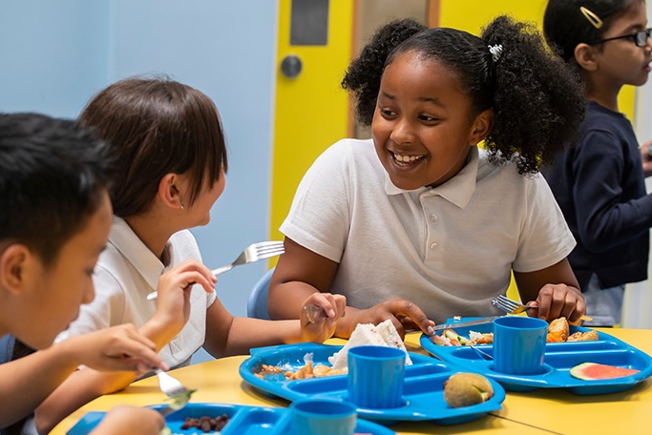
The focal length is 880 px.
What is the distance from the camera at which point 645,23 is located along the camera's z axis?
2.62m

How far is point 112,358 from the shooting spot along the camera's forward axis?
1082 millimetres

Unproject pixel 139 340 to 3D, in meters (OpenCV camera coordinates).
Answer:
(-0.23, 0.15, 1.09)

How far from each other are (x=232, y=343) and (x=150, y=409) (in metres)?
0.73

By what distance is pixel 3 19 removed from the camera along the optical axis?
3.19 metres

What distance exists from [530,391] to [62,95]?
2.65 m

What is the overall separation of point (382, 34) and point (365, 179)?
0.39m

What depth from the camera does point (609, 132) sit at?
7.95 feet

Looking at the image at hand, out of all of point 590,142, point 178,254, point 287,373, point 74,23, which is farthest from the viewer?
point 74,23

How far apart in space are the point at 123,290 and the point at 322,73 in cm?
249

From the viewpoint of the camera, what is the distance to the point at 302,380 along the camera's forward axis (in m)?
1.22

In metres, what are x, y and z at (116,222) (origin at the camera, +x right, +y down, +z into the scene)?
(-0.34, 0.01, 1.43)

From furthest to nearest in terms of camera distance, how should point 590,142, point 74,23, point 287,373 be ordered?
point 74,23 > point 590,142 > point 287,373

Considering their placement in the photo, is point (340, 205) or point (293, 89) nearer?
point (340, 205)

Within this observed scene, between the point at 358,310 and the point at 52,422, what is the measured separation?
629 mm

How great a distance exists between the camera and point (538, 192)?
1925mm

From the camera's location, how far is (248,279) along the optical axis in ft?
12.2

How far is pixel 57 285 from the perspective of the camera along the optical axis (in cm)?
91

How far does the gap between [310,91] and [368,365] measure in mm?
2735

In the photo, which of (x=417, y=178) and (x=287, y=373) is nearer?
(x=287, y=373)

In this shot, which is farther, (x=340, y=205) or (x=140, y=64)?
(x=140, y=64)

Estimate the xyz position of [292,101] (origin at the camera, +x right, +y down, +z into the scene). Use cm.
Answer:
(-14, -50, 377)

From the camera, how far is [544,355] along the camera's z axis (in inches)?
56.0
